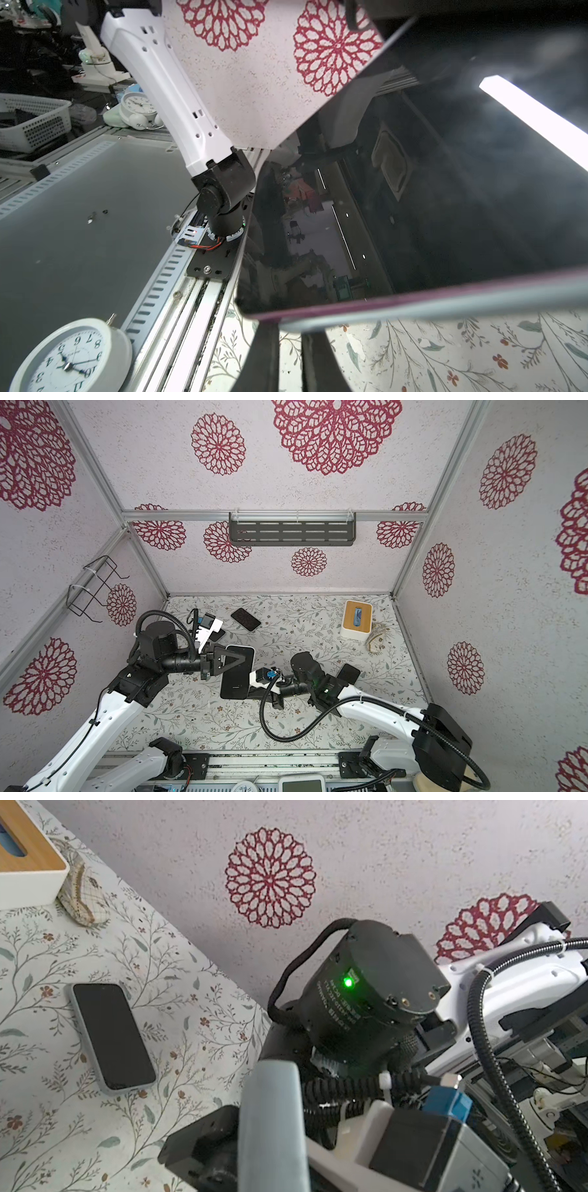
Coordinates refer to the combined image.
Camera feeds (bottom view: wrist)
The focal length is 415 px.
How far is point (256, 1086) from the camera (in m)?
0.09
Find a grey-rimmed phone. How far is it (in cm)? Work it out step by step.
Pixel: (113, 1037)
Endpoints: (89, 983), (132, 1091)
Size in the image = sqrt((132 - 89)^2 + (1091 - 983)^2) = 116 px
True size: about 14.8 cm
Distance = focal length * true size / size in the image = 415 * 14.8 / 116 = 52.9 cm
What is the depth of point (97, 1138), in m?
0.44
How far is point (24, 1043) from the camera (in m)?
0.46
